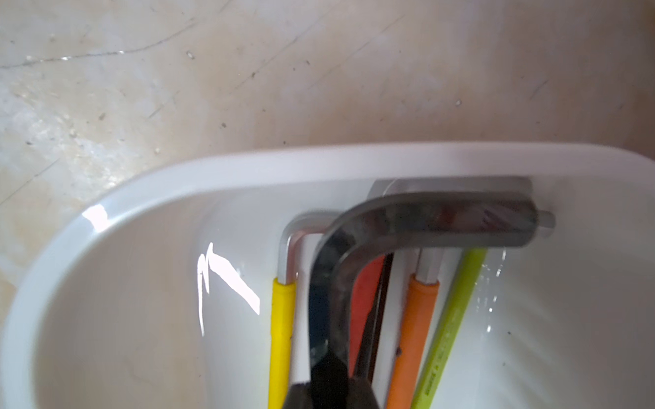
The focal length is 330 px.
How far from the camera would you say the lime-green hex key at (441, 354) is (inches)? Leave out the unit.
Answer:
5.9
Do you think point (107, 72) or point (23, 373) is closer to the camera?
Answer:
point (23, 373)
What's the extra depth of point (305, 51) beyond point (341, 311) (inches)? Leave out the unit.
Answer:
1.6
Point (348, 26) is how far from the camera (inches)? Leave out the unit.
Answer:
4.7
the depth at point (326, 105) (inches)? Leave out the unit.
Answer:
4.9
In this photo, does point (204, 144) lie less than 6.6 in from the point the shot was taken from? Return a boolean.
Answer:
true
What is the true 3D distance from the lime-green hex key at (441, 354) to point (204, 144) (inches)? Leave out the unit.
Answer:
5.2
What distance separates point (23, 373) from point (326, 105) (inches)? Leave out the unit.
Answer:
4.2
